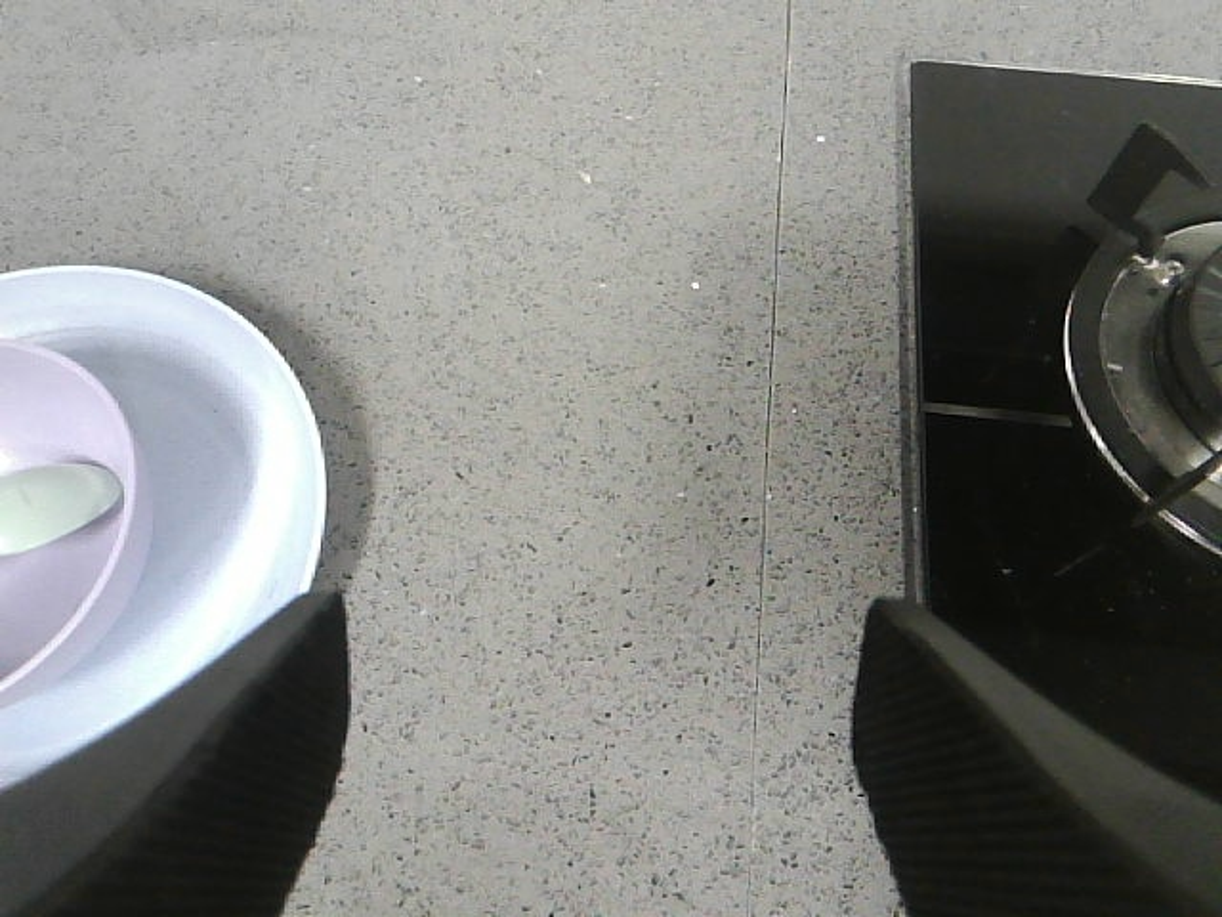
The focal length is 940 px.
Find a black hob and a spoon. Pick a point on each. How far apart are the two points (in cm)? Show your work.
Black hob: at (1093, 602), depth ≈ 35.3 cm
Spoon: at (48, 501), depth ≈ 33.8 cm
Difference in the image plane ≈ 38.0 cm
Depth difference = 35.3 − 33.8 = 1.5 cm
Straight-line distance = √(difference in the image plane² + depth difference²) = √(38.0² + 1.5²) = 38.0 cm
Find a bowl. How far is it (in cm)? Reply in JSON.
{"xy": [65, 591], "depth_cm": 34.6}
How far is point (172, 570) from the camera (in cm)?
35.3
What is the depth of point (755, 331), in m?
0.410
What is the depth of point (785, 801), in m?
0.325
